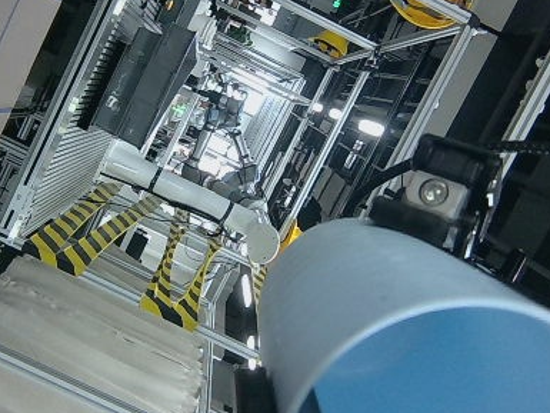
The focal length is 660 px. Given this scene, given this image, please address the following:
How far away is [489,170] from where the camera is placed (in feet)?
0.706

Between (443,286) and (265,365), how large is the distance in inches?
1.84

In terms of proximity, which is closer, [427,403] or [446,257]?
[446,257]

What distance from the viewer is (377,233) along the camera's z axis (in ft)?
0.599

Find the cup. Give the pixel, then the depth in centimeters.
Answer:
[446, 380], 20.4 centimeters

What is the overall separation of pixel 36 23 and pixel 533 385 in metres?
1.147

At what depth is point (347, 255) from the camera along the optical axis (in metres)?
0.168

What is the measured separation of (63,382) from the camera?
6.877 ft

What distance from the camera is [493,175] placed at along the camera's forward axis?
218 mm

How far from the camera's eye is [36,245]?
6.868 feet

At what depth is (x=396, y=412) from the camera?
21.0cm

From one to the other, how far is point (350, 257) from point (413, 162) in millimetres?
59

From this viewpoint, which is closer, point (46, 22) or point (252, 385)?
point (252, 385)

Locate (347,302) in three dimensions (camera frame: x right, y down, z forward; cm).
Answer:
(1.5, 2.0, 14.5)

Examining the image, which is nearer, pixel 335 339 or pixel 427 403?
pixel 335 339

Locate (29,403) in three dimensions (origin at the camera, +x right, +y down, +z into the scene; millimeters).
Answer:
(-850, 683, 2272)

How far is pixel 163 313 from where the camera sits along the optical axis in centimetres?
225.5

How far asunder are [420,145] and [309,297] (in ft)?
0.284
